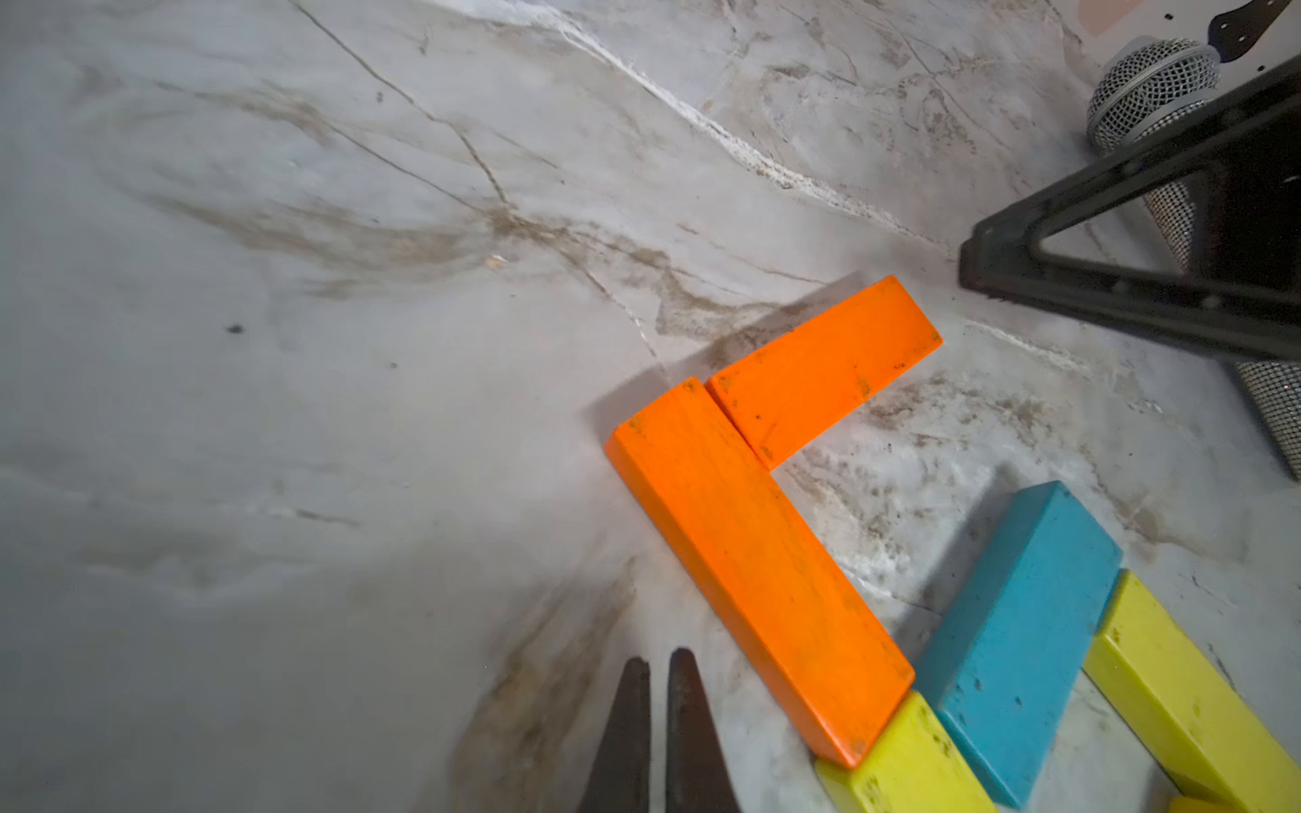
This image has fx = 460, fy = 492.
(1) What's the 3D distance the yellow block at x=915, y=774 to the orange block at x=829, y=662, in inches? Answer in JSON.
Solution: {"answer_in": 1.1}
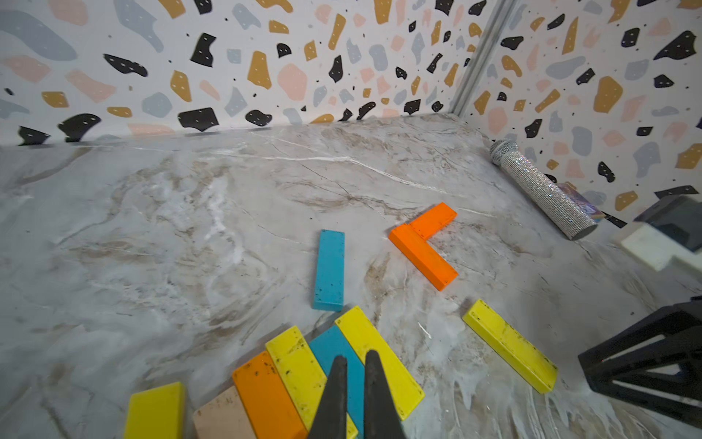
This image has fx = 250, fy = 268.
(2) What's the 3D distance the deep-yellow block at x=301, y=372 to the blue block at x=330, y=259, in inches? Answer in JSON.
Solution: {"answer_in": 4.2}
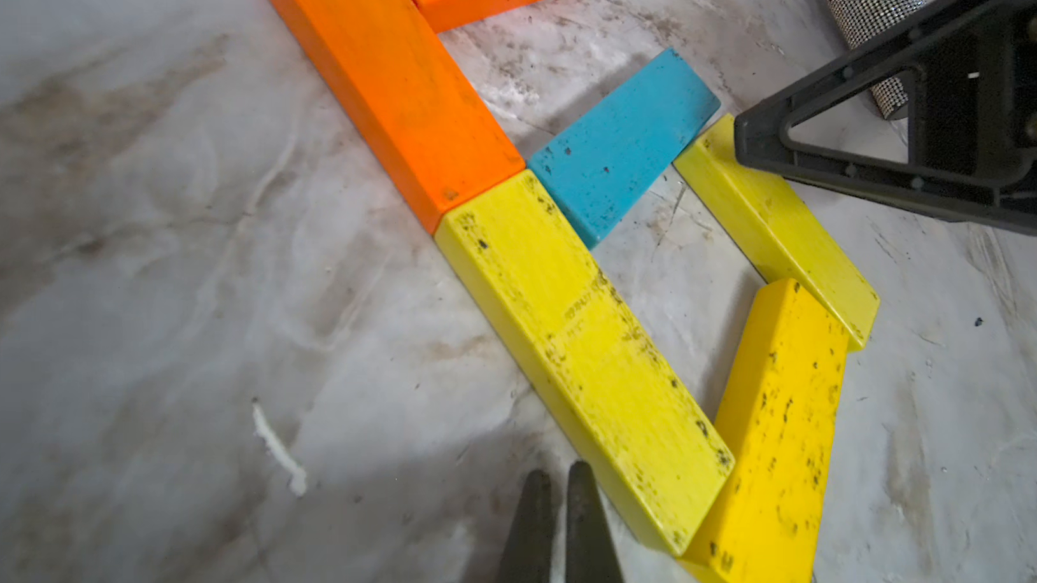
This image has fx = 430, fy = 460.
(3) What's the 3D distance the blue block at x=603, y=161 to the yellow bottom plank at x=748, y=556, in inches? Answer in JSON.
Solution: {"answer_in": 4.0}
